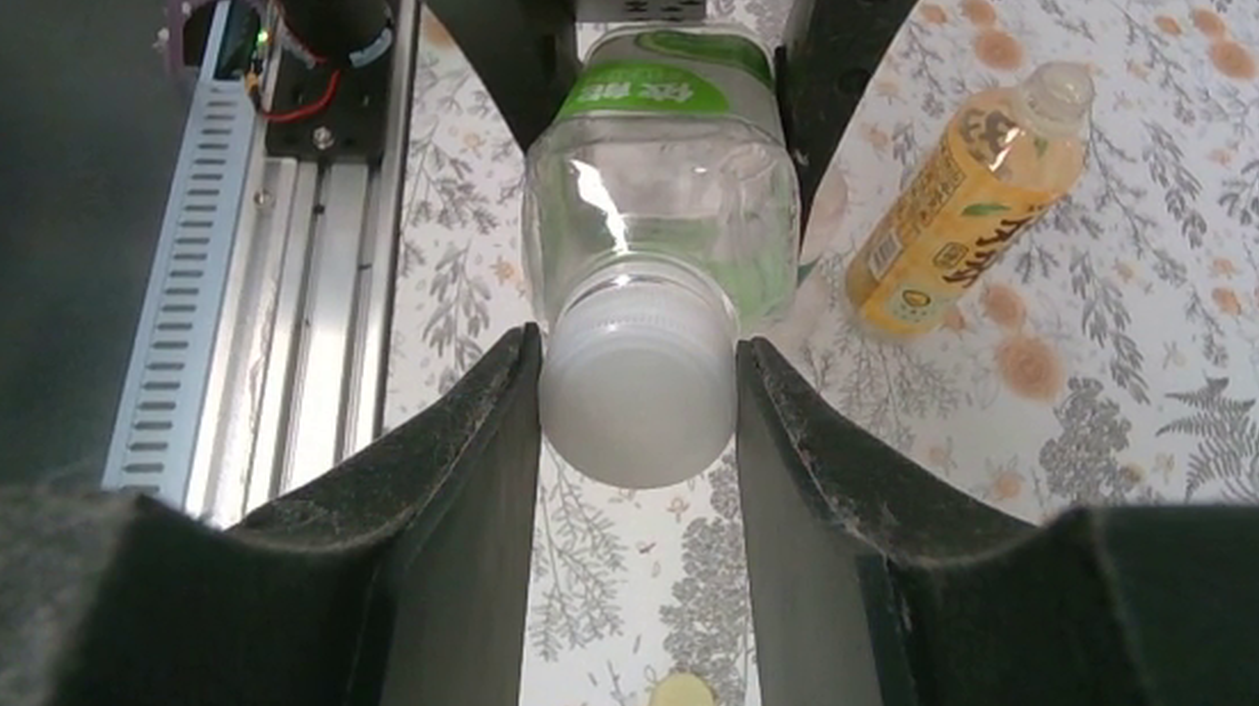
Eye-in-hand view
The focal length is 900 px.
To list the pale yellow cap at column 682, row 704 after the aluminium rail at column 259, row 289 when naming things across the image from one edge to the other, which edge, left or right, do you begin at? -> Left
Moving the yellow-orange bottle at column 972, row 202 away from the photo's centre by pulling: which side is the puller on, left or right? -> Right
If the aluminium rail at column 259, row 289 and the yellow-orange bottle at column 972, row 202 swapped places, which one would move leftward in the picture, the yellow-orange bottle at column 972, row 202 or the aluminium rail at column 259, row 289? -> The yellow-orange bottle
